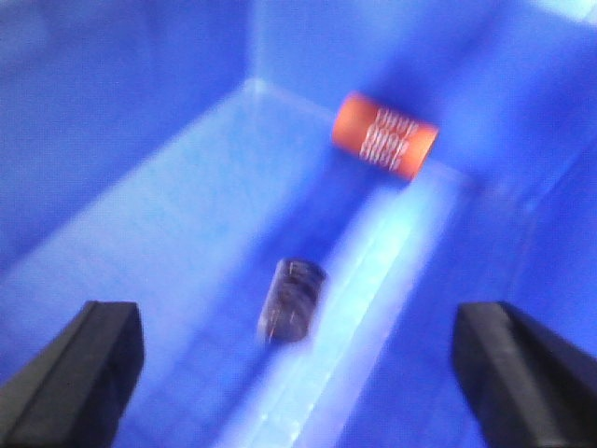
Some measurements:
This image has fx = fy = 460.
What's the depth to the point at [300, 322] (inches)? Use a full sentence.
Relative to the camera, the point at [300, 322] sits at a depth of 12.0 inches.
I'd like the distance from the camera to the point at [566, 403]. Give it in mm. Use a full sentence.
The camera is separated from the point at [566, 403] by 79 millimetres.
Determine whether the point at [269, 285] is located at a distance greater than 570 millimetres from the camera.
Nope.
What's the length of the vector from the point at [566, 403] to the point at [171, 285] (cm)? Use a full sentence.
The direct distance between the point at [566, 403] and the point at [171, 285] works out to 28.0 centimetres.
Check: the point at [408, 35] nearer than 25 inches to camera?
Yep.
